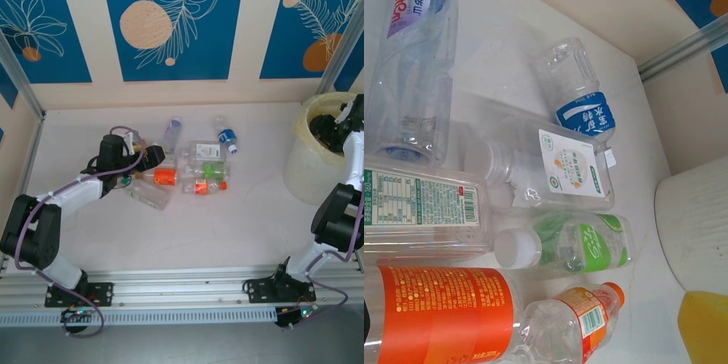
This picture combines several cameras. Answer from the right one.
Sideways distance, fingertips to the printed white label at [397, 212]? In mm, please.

Approximately 65 mm to the left.

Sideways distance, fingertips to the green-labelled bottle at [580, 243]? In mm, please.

Approximately 52 mm to the right.

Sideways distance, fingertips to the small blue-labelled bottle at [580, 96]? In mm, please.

Approximately 70 mm to the right.

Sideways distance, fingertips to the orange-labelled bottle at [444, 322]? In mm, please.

Approximately 39 mm to the left.

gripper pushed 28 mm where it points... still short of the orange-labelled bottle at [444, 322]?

Yes.

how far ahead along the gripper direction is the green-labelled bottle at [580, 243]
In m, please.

Still 0.156 m.

